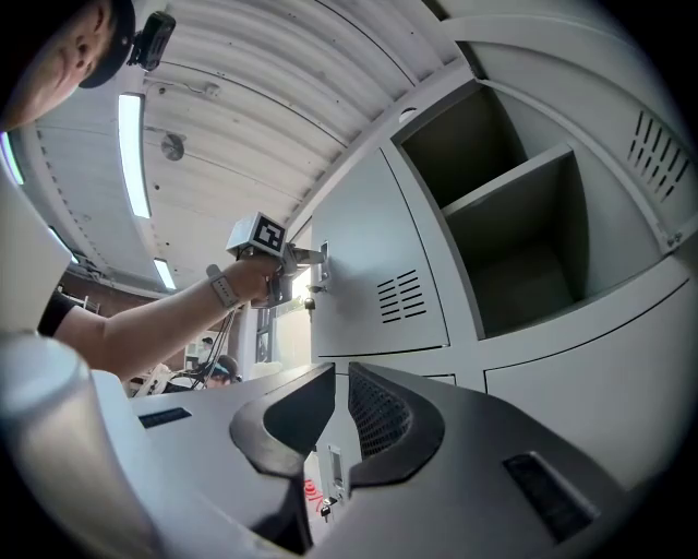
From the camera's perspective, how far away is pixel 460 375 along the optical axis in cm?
13.7

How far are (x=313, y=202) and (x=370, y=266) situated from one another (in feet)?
4.680

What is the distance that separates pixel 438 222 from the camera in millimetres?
197

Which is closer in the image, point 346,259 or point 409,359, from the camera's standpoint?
point 409,359

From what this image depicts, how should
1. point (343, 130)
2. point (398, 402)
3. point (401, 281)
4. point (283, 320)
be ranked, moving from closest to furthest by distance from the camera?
point (398, 402) < point (401, 281) < point (343, 130) < point (283, 320)

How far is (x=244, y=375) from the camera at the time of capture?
287.5cm

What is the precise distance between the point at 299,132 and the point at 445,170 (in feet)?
4.115

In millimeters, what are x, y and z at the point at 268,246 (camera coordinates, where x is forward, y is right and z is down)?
(256, -129, -55)

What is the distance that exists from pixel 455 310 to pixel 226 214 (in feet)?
7.378

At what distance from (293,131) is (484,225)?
145.6 cm

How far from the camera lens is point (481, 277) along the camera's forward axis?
0.423m

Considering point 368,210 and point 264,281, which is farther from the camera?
point 368,210

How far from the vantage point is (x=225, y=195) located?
4.549ft

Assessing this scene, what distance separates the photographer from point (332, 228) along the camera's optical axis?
0.398m

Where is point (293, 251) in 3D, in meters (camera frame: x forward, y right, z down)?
(0.314, -0.104, -0.055)

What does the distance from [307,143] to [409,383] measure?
160.4 cm

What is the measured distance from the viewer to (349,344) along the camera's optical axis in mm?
268

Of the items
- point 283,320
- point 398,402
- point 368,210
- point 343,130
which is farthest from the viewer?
point 283,320

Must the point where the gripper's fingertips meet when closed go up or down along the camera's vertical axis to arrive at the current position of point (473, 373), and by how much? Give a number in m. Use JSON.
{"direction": "down", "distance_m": 0.042}

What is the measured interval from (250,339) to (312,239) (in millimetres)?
3675

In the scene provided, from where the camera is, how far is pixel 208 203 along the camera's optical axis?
1.411 m

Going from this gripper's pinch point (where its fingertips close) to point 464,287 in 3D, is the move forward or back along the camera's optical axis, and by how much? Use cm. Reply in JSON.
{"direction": "forward", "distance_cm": 5.1}

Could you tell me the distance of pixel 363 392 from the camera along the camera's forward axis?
8.6cm

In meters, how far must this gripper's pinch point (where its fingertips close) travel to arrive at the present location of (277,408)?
0.054

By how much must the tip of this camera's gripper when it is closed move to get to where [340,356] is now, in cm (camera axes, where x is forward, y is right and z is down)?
(17.2, -0.4, 8.5)

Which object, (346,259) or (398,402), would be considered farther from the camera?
(346,259)

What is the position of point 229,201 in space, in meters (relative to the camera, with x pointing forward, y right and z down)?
(1.462, -1.264, -0.843)
